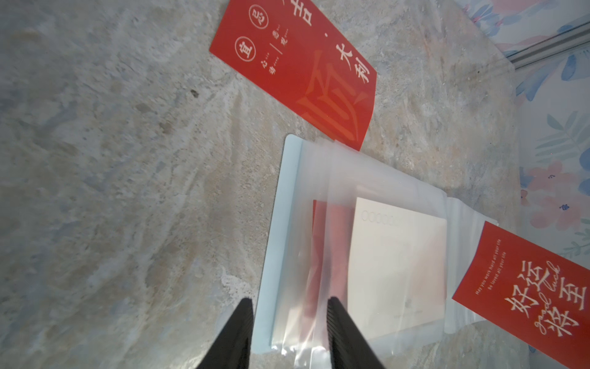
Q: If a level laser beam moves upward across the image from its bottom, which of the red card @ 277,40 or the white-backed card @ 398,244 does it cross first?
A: the white-backed card
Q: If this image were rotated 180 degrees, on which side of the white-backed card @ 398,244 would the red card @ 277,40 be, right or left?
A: right
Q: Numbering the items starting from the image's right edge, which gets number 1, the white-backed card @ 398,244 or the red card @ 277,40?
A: the white-backed card
